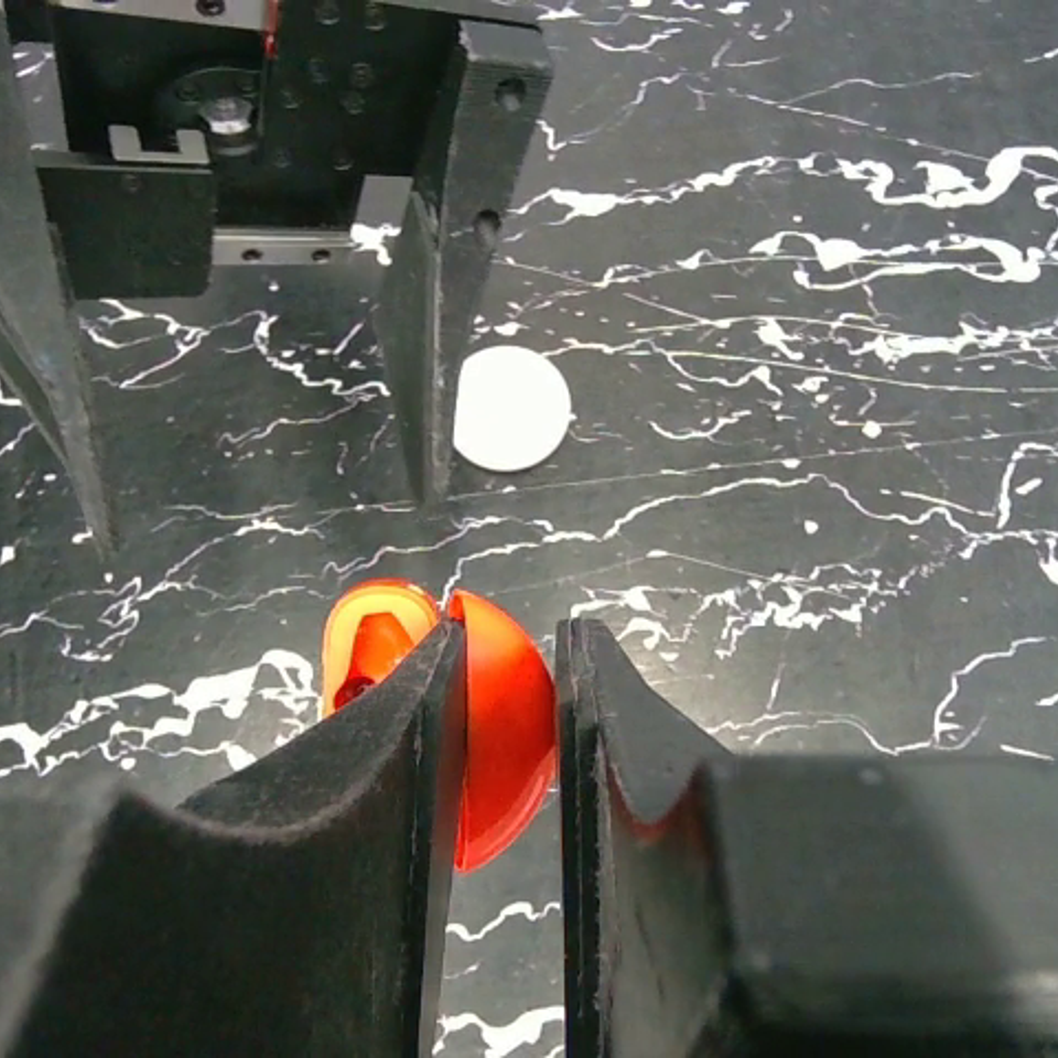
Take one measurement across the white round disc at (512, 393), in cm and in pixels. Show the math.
Actual size ≈ 4.9 cm
Edges: (512, 347), (512, 470)
Apparent size = 470 - 347 = 123 px
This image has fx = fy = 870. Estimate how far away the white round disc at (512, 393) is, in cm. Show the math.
Depth = focal length × actual size / apparent size = 870 × 4.9 / 123 = 34.7 cm
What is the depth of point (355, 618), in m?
0.152
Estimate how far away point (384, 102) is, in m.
0.203
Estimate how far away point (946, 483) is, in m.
0.341
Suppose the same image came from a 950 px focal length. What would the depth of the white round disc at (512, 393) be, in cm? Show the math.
Depth = focal length × actual size / apparent size = 950 × 4.9 / 123 = 37.8 cm
